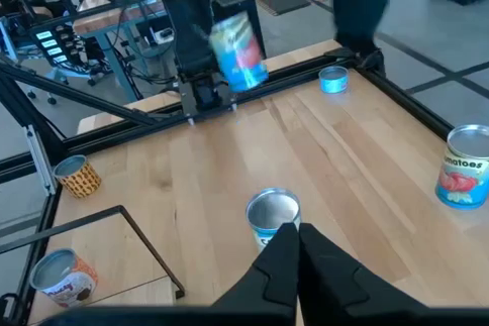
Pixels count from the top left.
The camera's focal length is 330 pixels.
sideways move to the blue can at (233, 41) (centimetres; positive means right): -6
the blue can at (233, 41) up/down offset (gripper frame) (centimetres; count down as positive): -8
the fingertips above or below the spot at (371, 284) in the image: above
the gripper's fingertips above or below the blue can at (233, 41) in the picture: below
